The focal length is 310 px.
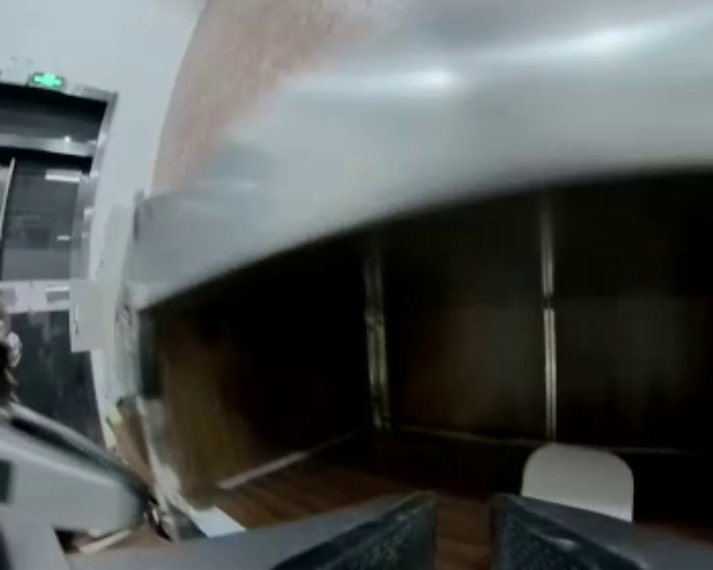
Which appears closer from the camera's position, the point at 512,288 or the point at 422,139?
the point at 422,139

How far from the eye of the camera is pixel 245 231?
0.523ft

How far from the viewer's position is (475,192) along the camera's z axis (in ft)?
0.280

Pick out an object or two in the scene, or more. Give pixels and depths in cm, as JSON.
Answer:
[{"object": "white slipper", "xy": [579, 481], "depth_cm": 20.1}]

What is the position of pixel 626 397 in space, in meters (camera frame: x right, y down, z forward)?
(0.389, 0.158, 0.315)

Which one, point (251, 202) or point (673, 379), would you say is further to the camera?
point (673, 379)

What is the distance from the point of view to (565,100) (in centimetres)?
6.1

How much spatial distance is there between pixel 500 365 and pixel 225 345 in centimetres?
42.3

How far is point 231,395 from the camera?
1.408 ft

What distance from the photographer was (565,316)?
397 mm

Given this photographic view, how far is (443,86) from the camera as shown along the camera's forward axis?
8.6cm

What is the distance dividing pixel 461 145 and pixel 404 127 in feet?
0.073

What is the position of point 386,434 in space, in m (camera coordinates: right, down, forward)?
(0.045, 0.288, 0.559)

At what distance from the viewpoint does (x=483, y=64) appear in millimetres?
77

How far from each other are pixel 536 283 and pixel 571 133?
1.441 ft

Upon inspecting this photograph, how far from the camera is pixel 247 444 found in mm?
427

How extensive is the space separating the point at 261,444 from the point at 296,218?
42.4 centimetres

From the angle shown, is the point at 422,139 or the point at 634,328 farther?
the point at 634,328
